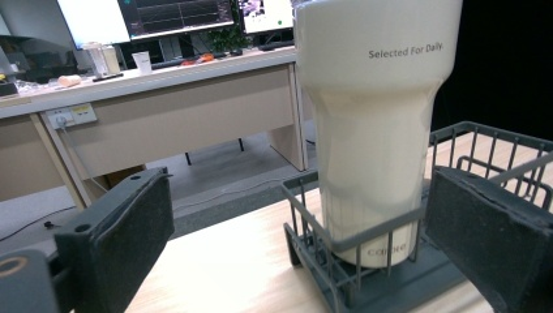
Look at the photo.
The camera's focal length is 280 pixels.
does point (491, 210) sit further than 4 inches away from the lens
Nope.

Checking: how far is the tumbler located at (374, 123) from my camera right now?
Approximately 6.7 inches.

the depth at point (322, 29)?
Approximately 6.1 inches.

